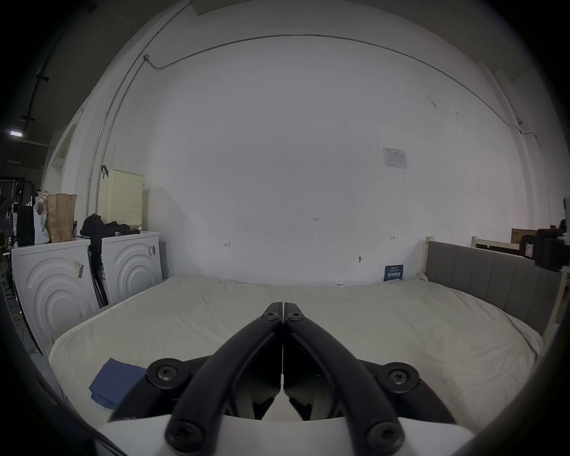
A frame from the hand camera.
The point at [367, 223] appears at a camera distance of 113 centimeters.
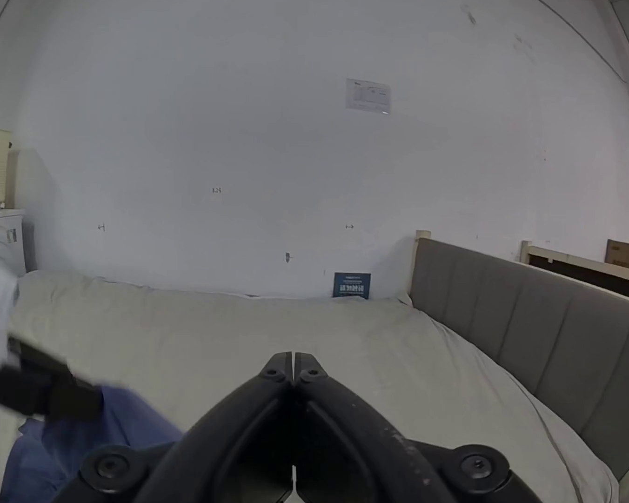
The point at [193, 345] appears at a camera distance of 65 centimeters.
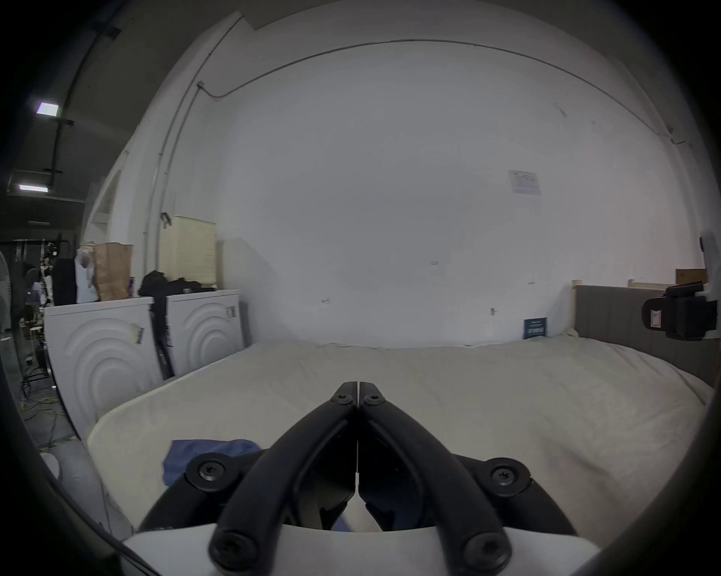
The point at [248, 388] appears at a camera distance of 63 centimeters.
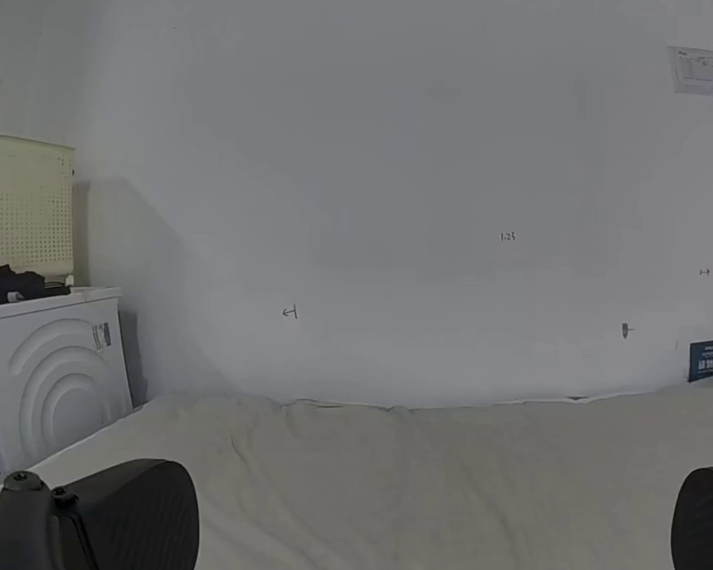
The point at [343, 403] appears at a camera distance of 117 centimeters.
